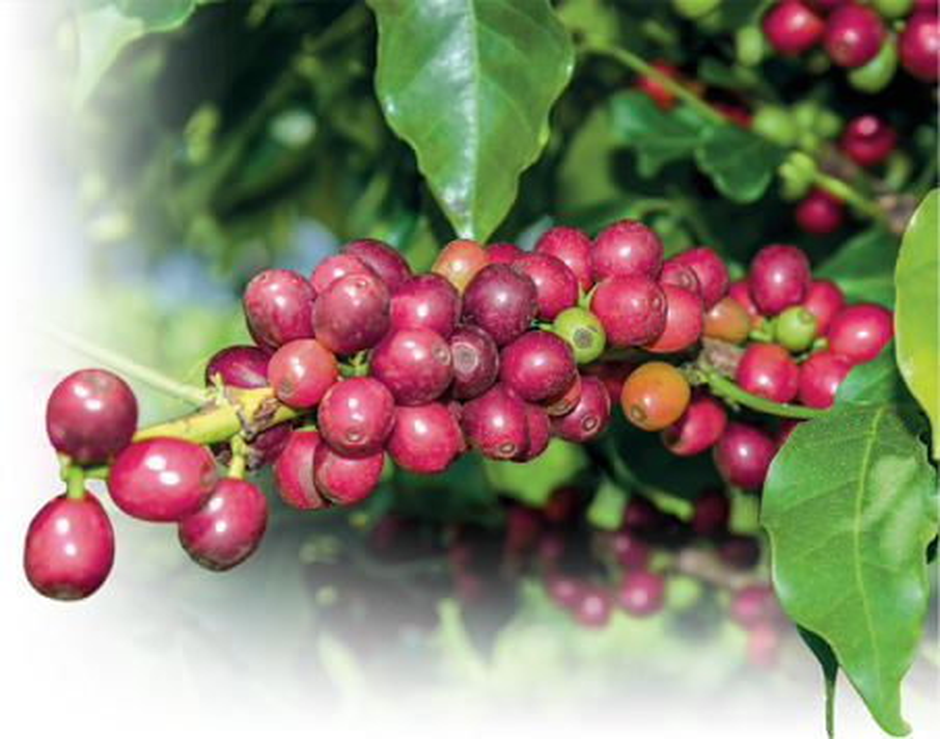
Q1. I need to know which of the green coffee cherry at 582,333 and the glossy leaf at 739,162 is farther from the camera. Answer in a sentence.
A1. Between the green coffee cherry at 582,333 and the glossy leaf at 739,162, the greater distance from the camera belongs to the glossy leaf.

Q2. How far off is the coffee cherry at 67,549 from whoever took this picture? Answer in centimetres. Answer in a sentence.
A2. The distance from the camera to the coffee cherry at 67,549 is 20 centimeters.

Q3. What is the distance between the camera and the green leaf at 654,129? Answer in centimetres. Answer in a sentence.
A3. The green leaf at 654,129 sits 35 centimeters from the camera.

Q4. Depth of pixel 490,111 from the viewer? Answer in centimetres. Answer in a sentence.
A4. Pixel 490,111 sits 27 centimeters from the camera.

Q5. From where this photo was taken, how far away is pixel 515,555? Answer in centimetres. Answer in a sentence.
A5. The picture puts pixel 515,555 at a depth of 41 centimeters.

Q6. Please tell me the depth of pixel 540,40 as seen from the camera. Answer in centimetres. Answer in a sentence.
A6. The depth of pixel 540,40 is 28 centimeters.

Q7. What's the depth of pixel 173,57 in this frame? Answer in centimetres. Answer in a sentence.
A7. Pixel 173,57 appears at a camera distance of 37 centimeters.

